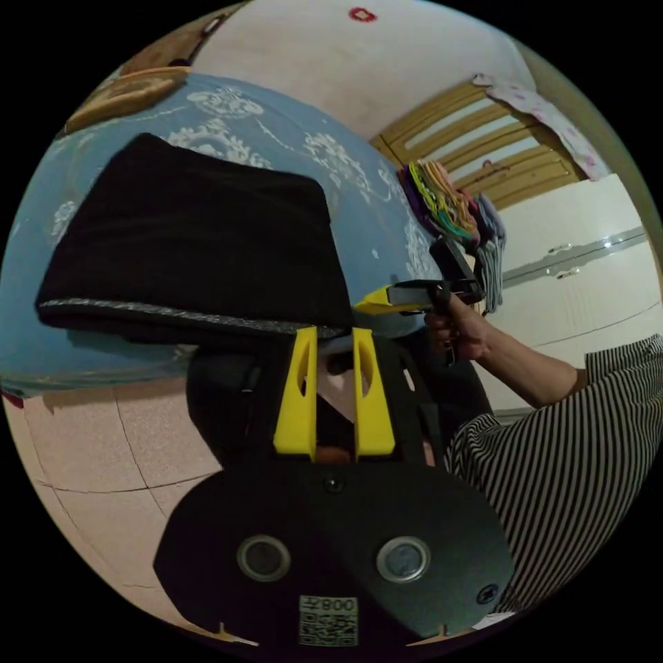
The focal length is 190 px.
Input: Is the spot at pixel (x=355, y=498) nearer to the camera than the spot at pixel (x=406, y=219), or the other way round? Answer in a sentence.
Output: Comparing the spot at pixel (x=406, y=219) with the spot at pixel (x=355, y=498), the nearer to the camera is the spot at pixel (x=355, y=498).
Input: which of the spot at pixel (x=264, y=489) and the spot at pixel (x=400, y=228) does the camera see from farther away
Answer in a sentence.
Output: Comparing how far the spot at pixel (x=264, y=489) and the spot at pixel (x=400, y=228) are from the camera, the farther is the spot at pixel (x=400, y=228).
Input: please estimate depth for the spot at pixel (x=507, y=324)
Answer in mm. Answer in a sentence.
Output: From the viewpoint of this photo, the spot at pixel (x=507, y=324) is 1433 millimeters away.
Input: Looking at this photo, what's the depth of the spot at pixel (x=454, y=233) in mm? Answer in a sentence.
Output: The distance between the lens and the spot at pixel (x=454, y=233) is 1095 millimeters.
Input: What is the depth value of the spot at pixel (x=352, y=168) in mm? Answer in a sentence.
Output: The spot at pixel (x=352, y=168) is at a depth of 685 millimeters.
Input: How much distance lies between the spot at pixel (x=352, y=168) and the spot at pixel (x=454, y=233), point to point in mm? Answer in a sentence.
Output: Measured point to point, the spot at pixel (x=352, y=168) and the spot at pixel (x=454, y=233) are 868 millimeters apart.
